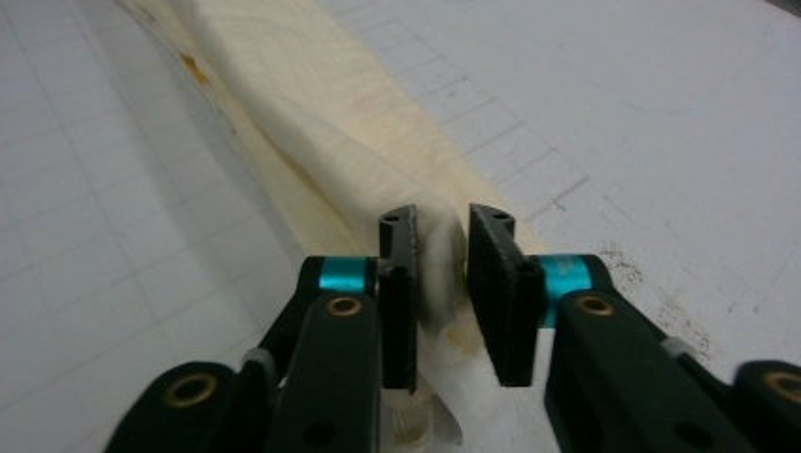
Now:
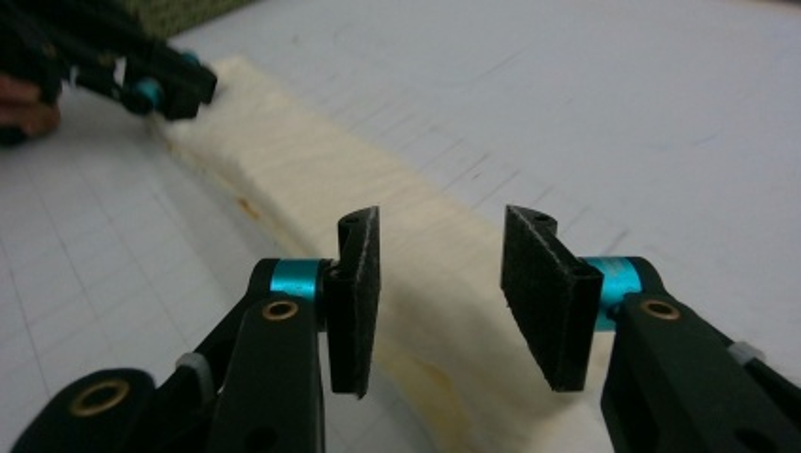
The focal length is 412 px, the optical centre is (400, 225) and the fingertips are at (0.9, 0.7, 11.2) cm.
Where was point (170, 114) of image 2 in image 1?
out of view
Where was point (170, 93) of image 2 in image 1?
out of view
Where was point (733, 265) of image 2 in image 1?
[678, 229]
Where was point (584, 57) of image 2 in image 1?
[587, 6]
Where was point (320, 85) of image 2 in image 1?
out of view
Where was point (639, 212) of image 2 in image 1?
[604, 163]
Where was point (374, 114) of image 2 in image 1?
[360, 7]
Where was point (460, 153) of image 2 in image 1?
[439, 69]
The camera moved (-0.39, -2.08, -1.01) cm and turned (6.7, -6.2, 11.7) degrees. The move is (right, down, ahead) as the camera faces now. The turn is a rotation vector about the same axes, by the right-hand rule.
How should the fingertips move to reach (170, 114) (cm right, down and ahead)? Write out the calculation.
Same point in image 1: out of view, so can't triangulate
Depth: about 25.4 cm
Right of the camera: about -14.2 cm
Down from the camera: about -7.0 cm
From the fingertips = (right, down, depth) - fingertips = (-14.2, -7.0, 25.4) - (0.9, 0.7, 11.2) = (-15.1, -7.7, 14.2) cm
Between the fingers? no
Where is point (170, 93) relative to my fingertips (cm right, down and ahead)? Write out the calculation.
Same point in image 1: out of view, so can't triangulate
Depth: about 24.8 cm
Right of the camera: about -13.9 cm
Down from the camera: about -8.1 cm
From the fingertips = (right, down, depth) - fingertips = (-13.9, -8.1, 24.8) - (0.9, 0.7, 11.2) = (-14.8, -8.8, 13.6) cm
Between the fingers? no
